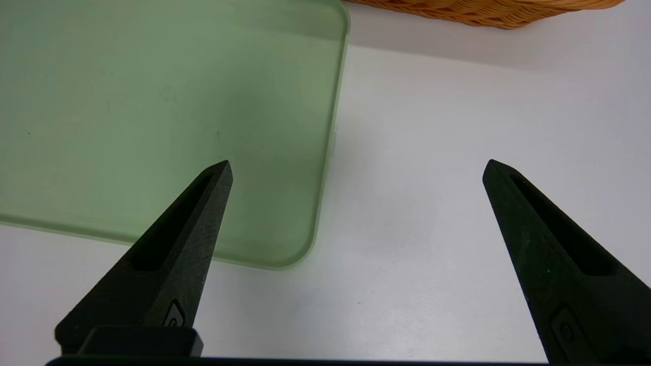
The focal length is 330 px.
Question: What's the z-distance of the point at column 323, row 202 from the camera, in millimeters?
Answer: I'd say 307 millimeters.

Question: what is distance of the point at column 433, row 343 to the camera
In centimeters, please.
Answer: Approximately 28.9 centimeters.

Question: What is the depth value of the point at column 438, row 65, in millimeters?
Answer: Estimated at 325 millimeters.

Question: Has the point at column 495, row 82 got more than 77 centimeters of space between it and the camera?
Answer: No

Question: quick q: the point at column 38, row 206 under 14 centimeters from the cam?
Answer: No

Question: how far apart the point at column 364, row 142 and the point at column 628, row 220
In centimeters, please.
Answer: Roughly 25.5 centimeters in a straight line.

